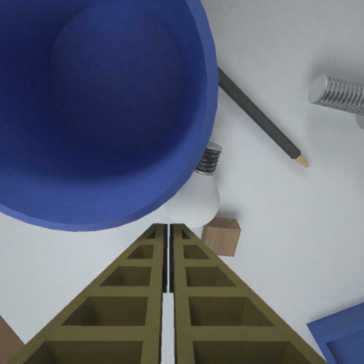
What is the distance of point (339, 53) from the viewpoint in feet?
0.496

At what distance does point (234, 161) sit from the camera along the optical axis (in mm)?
174

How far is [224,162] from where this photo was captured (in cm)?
17.4

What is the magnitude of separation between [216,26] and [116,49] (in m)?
0.058

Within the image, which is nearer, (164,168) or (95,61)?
(164,168)

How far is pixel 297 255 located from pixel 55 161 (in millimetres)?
197

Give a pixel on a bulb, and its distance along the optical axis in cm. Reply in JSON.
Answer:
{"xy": [198, 193], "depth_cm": 14.6}

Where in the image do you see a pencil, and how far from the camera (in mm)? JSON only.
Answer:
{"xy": [260, 118], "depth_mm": 157}

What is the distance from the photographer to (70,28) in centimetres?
13.3

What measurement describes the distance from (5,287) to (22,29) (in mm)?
210

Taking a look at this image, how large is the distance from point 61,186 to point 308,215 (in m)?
0.178

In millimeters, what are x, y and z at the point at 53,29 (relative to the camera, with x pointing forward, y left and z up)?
(127, 67, 80)

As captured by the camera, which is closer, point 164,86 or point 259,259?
point 164,86

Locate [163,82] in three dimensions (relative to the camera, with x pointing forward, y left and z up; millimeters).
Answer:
(147, 11, 60)

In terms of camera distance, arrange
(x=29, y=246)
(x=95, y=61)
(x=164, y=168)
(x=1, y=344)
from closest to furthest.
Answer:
(x=164, y=168), (x=95, y=61), (x=29, y=246), (x=1, y=344)

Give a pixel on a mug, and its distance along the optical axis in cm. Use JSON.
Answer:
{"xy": [70, 104], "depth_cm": 14.9}

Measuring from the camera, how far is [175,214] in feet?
0.494

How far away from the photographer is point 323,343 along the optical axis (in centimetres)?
23.2

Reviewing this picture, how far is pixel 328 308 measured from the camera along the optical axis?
239 millimetres

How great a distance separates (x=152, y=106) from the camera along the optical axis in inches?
6.00

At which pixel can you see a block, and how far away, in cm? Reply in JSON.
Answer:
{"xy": [221, 235], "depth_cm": 18.2}
